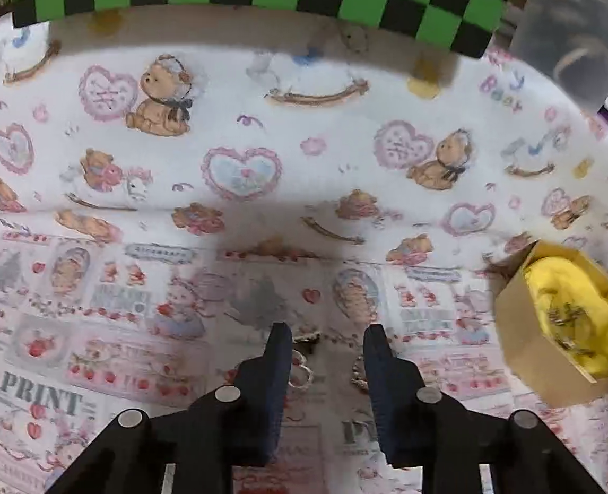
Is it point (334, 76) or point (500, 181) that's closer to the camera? Point (334, 76).
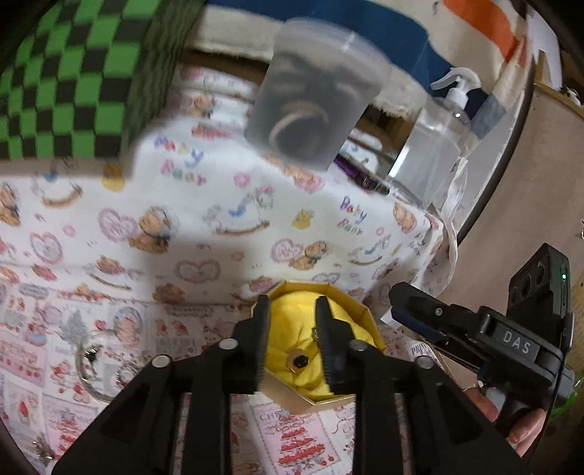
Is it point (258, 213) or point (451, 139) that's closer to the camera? Point (258, 213).
